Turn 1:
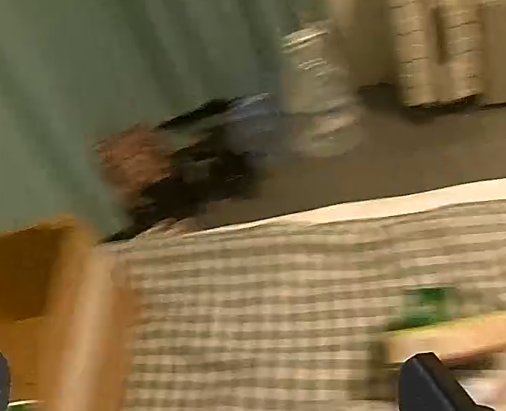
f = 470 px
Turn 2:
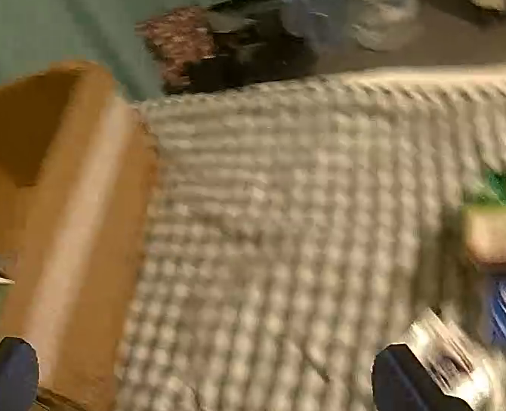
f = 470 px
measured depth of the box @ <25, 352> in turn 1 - 53 centimetres
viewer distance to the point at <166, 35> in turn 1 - 204 centimetres
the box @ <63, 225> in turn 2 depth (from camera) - 30 centimetres
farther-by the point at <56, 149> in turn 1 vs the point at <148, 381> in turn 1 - 93 centimetres
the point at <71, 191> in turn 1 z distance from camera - 147 centimetres
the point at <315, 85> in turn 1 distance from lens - 155 centimetres
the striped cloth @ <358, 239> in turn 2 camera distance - 35 centimetres
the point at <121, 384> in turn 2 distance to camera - 34 centimetres
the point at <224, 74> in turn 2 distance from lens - 164 centimetres
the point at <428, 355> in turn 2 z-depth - 28 centimetres
